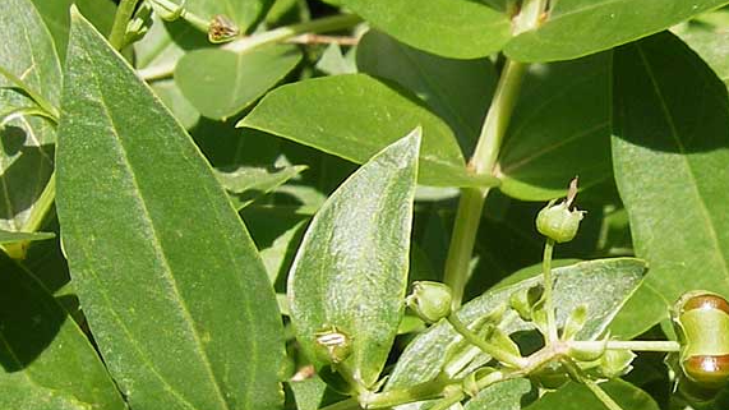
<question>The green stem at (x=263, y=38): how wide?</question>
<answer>0.2 cm</answer>
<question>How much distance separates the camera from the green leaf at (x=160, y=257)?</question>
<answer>17.8 cm</answer>
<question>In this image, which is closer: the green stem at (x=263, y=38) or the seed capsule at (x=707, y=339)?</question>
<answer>the seed capsule</answer>
